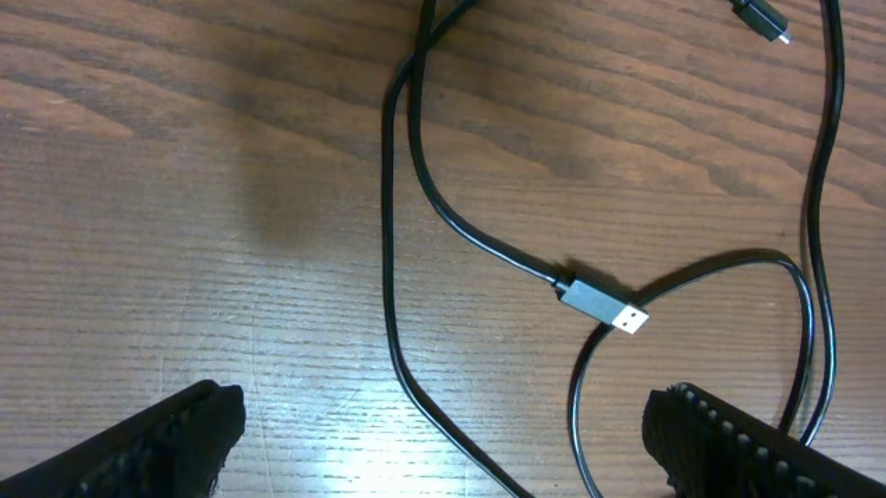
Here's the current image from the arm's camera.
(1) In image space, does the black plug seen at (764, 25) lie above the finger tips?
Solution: yes
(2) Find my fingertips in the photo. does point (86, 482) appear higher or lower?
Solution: lower
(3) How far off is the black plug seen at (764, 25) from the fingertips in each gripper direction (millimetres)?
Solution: 141 to the right, 75 up, 150 forward
